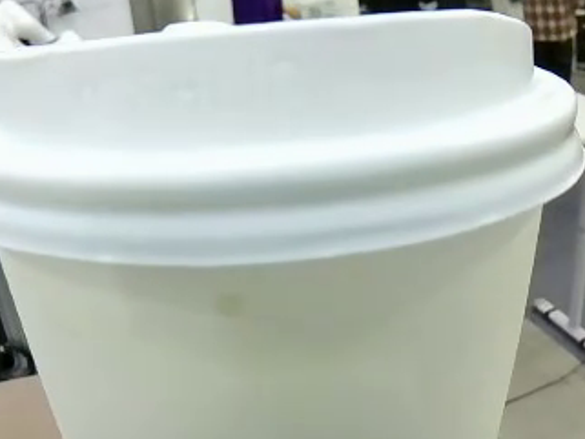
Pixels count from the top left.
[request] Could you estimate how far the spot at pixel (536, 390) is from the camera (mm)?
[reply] 2095
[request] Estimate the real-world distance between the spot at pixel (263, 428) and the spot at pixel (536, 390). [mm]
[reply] 2261
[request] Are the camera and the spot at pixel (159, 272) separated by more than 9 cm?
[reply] no
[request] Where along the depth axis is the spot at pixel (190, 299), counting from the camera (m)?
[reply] 0.061
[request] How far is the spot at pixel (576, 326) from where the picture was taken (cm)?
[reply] 229.1
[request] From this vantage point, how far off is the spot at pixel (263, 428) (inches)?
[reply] 2.6
